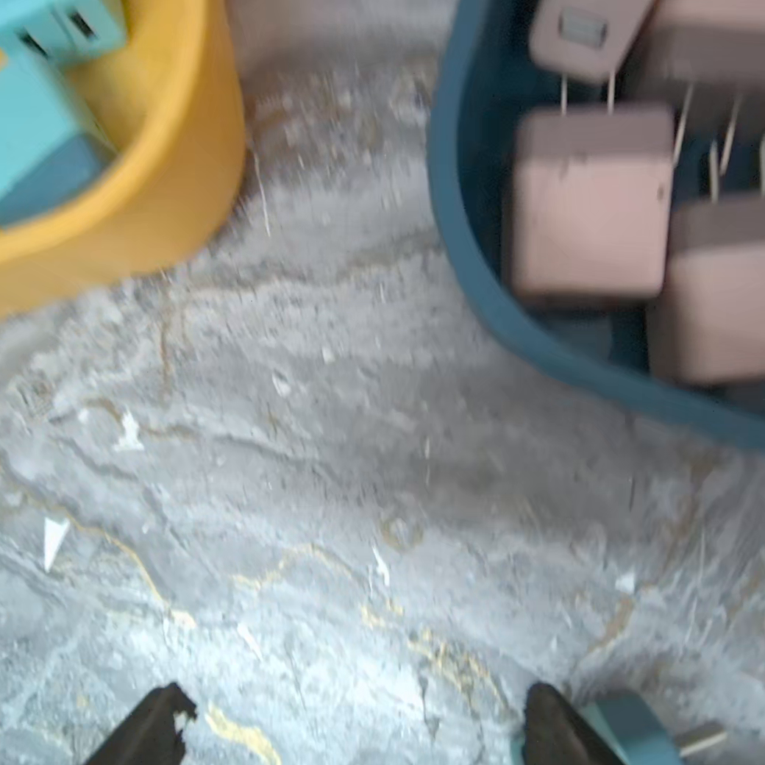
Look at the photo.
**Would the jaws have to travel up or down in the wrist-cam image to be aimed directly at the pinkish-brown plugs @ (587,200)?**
Shift up.

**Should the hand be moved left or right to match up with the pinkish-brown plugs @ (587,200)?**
Right, I think.

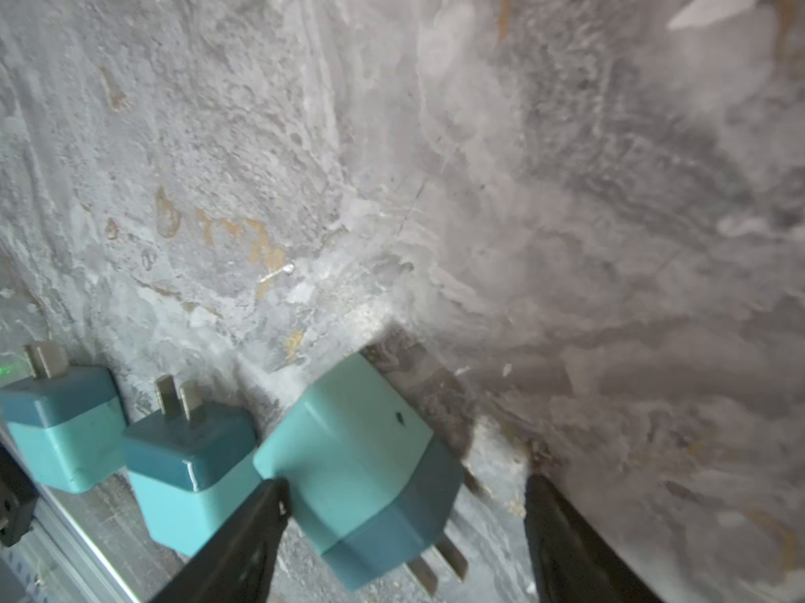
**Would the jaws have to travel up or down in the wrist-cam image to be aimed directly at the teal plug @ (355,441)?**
Shift up.

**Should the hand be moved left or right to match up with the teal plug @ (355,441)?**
Left, I think.

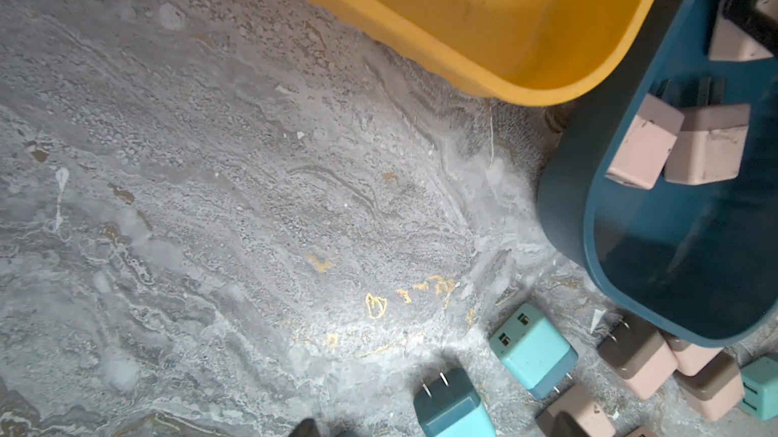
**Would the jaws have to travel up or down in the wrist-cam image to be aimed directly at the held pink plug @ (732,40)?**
Shift up.

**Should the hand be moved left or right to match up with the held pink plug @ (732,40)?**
Right, I think.

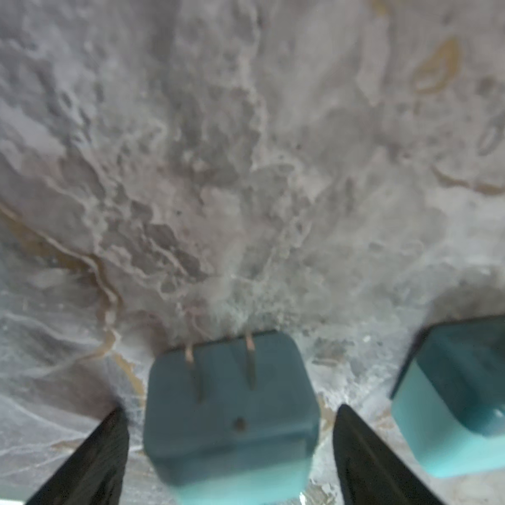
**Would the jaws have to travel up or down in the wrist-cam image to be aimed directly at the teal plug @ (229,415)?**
Shift up.

